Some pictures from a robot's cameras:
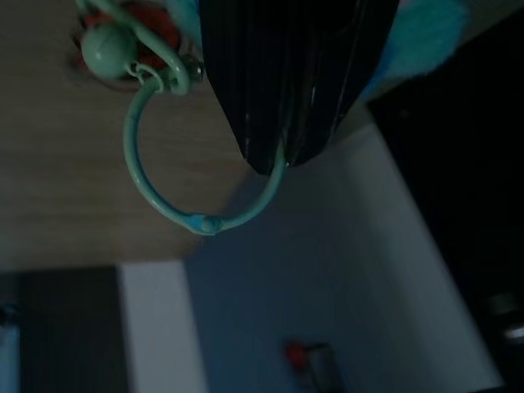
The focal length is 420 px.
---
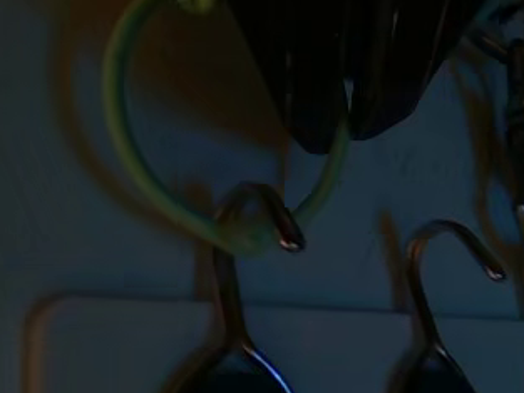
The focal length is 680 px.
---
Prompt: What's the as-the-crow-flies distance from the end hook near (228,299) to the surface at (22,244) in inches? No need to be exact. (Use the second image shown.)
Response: 1

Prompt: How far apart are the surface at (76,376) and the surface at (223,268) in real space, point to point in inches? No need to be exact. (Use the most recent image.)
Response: 1

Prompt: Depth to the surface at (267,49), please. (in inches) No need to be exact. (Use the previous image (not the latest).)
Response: 3

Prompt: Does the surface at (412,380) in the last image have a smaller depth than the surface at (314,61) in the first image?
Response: No

